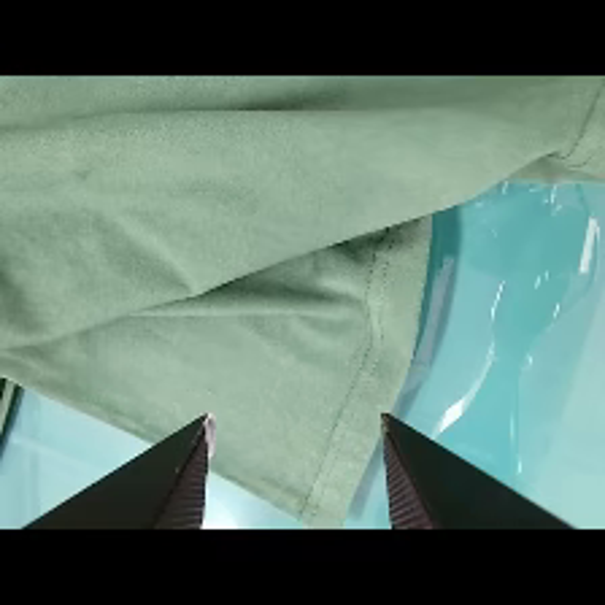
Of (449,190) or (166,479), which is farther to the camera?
(449,190)

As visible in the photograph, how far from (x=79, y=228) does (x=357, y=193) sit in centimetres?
13.4

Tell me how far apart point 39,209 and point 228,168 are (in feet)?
0.323

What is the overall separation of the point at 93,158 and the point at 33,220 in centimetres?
4.8

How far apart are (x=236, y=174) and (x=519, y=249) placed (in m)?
0.121

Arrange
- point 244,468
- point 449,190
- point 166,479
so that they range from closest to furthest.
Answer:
point 166,479
point 449,190
point 244,468

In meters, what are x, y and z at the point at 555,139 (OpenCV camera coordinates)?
(0.103, -0.069, 0.218)

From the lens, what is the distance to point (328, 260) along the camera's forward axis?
0.277m

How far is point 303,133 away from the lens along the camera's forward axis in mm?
237

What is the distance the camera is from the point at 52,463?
1.238 ft

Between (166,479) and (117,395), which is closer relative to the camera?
(166,479)

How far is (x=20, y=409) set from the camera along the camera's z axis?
371mm

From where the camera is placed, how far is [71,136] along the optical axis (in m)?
0.268

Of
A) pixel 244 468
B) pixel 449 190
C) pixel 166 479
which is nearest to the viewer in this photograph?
pixel 166 479

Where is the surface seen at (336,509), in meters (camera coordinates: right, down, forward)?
(0.039, 0.091, 0.326)

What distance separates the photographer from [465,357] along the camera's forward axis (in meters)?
0.279

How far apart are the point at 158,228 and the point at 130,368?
88 mm

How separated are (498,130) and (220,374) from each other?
0.565 feet

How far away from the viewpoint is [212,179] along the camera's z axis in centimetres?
26.0

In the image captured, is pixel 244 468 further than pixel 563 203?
Yes

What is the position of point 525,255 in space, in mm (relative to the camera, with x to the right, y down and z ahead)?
(109, -34, 257)

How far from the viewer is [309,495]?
12.96 inches

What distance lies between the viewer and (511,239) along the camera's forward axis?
256 millimetres
